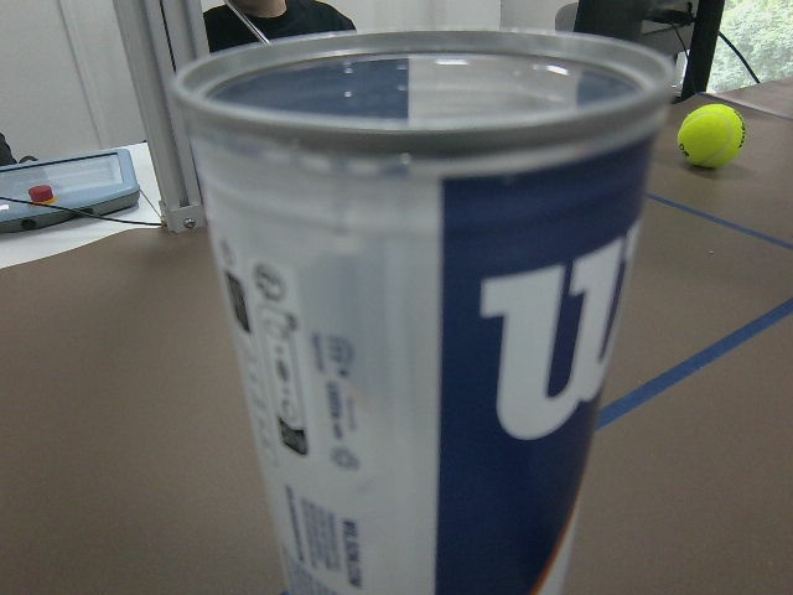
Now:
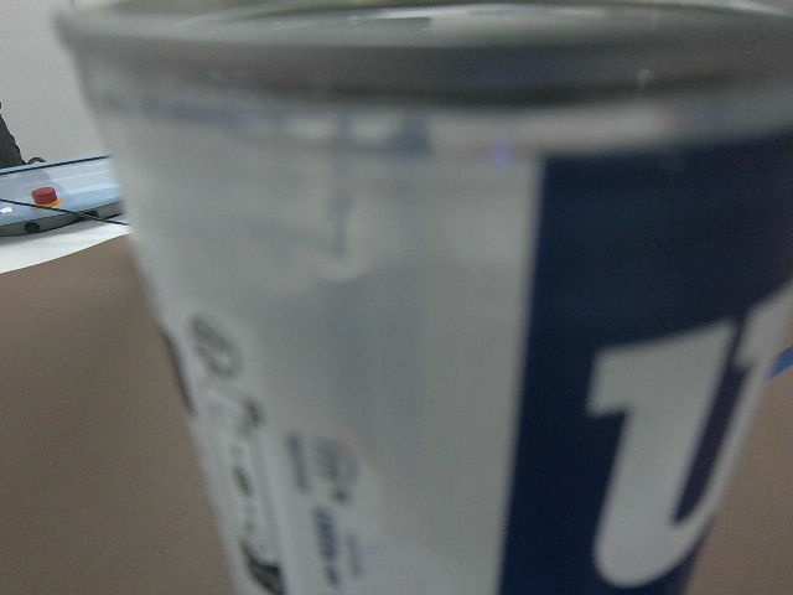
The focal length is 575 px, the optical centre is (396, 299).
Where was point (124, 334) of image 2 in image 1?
[134, 319]
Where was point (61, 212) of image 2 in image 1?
[57, 209]
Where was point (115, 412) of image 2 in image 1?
[132, 387]
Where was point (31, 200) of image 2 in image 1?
[28, 197]
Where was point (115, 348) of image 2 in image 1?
[127, 332]
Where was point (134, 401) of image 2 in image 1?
[148, 377]
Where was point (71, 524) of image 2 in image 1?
[100, 482]
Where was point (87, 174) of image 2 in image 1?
[81, 172]
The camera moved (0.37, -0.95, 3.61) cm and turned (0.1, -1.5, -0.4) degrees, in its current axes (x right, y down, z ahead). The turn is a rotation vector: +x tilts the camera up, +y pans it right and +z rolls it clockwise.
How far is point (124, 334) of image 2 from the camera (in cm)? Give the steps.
Match in image 1: (134, 319)
Lens distortion: small
Without the rotation = (134, 319) rotated by (-0.1, 1.5, 0.4) degrees = (152, 318)
Shift in x = 152 - 124 = 28 px
Pixels from centre = 152 - 396 = -244 px
Depth = (focal length * move right - pixels from centre * move ahead) / shift = (575 * 0.37 - (-244) * 3.61) / 28 = (212.75 - (-880.84)) / 28 = 1093.59 / 28 = 39.1 cm
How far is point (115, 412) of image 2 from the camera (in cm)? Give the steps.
Match in image 1: (132, 387)
Lens distortion: small
Without the rotation = (132, 387) rotated by (-0.1, 1.5, 0.4) degrees = (149, 385)
Shift in x = 149 - 115 = 34 px
Pixels from centre = 149 - 396 = -247 px
Depth = (focal length * move right - pixels from centre * move ahead) / shift = (575 * 0.37 - (-247) * 3.61) / 34 = (212.75 - (-891.67)) / 34 = 1104.42 / 34 = 32.5 cm
